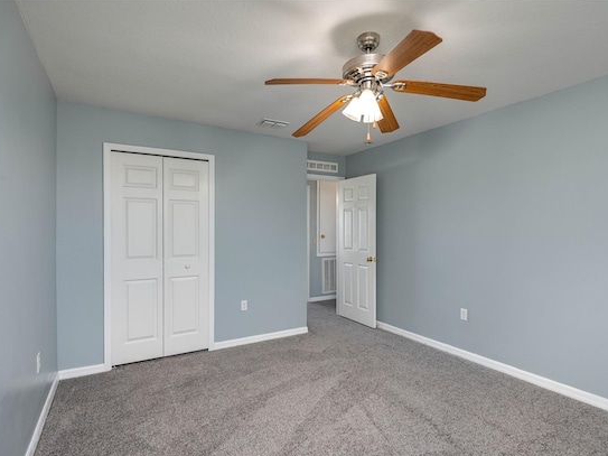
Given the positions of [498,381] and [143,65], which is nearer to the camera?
[143,65]

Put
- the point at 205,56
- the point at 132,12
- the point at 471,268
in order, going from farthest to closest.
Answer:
1. the point at 471,268
2. the point at 205,56
3. the point at 132,12

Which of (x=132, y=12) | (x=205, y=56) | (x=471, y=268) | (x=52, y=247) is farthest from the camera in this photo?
(x=471, y=268)

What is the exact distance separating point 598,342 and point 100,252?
417 cm

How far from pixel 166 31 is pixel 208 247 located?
2.18 m

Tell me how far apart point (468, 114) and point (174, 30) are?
272 centimetres

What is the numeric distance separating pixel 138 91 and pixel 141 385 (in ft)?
8.02

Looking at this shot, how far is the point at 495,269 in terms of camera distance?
3174mm

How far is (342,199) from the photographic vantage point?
16.3ft

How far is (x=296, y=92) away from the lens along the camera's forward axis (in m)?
2.79

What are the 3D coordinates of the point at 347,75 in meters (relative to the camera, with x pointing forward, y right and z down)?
(1.88, 0.24, -0.84)

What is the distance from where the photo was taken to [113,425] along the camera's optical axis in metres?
2.26

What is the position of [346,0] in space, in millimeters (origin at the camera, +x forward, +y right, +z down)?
(1667, 210, -1113)

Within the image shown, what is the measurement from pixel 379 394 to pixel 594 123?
2636 mm

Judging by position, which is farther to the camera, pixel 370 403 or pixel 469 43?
pixel 370 403

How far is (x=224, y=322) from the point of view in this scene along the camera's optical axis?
12.3 ft

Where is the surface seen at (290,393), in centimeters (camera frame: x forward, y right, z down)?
(267, -11, 132)

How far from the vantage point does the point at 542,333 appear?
2.80m

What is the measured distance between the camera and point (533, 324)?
113 inches

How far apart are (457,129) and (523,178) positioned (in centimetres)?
89

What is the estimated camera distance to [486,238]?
326cm

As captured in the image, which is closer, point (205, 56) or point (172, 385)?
point (205, 56)

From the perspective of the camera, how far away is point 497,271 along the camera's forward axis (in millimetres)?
3156
